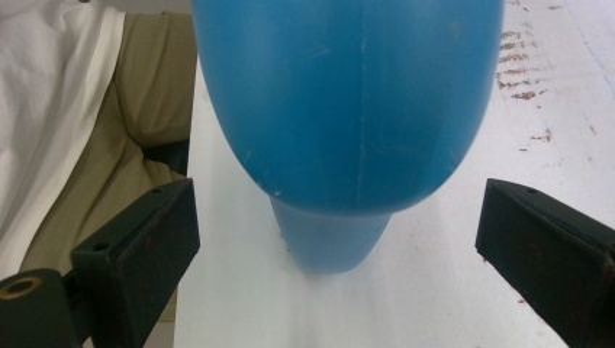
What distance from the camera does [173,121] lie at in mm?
410

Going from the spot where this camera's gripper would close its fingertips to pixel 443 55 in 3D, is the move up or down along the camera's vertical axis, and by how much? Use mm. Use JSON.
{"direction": "up", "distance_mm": 22}

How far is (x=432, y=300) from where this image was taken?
0.176m

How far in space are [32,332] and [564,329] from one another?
10.1 centimetres

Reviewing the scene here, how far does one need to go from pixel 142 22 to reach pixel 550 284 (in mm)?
459

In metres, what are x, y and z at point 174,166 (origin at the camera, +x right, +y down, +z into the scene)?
(-0.185, -0.010, 0.441)

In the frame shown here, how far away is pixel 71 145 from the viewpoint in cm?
31.3

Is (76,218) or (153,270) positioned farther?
(76,218)

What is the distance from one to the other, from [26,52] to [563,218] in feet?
1.333

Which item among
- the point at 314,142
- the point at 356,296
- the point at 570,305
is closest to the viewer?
the point at 314,142

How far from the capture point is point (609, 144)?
20.8 centimetres

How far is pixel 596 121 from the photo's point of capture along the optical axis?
0.703ft

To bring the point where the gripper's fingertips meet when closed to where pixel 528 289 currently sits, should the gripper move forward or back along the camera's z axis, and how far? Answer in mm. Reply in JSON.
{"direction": "back", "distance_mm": 36}

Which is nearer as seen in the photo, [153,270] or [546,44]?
[153,270]

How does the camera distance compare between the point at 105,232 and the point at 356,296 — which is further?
the point at 356,296

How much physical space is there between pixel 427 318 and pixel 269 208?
11.0cm

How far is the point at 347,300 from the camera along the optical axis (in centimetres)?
17.8

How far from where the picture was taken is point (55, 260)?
0.903ft

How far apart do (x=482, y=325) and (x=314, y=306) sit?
92mm

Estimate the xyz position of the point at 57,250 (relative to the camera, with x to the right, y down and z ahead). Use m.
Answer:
(-0.222, 0.068, 0.278)

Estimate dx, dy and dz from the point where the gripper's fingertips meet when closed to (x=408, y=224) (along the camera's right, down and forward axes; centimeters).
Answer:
(5.3, 2.4, 8.0)

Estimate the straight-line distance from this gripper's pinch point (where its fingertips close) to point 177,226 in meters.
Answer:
0.053

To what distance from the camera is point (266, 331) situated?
0.569 feet

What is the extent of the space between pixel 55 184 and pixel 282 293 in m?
0.256

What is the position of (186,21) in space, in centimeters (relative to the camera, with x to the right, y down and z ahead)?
(-16.0, -20.3, 41.7)

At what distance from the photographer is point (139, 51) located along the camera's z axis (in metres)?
0.376

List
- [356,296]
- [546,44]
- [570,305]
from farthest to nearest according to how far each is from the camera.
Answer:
[546,44] → [356,296] → [570,305]
